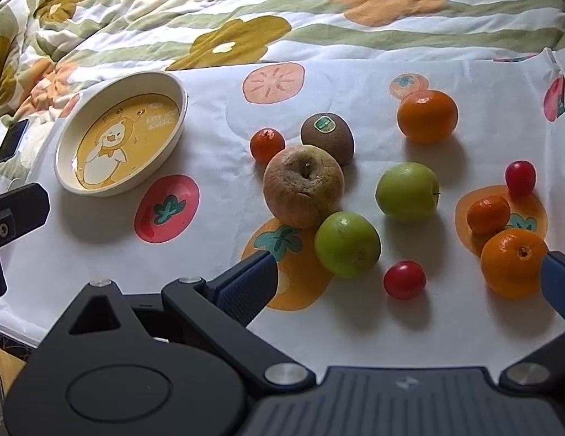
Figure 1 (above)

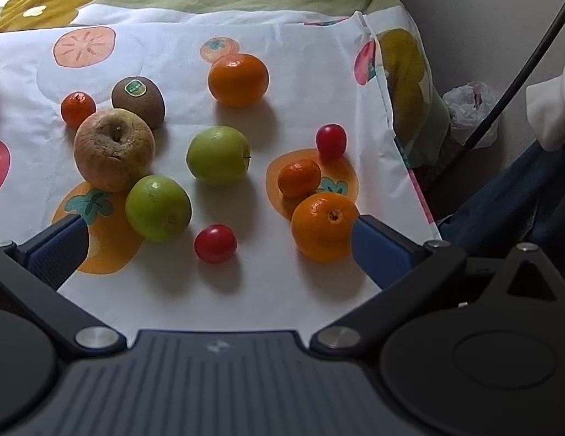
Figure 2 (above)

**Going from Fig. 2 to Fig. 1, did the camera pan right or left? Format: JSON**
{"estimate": "left"}

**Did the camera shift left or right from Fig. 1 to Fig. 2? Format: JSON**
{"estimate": "right"}

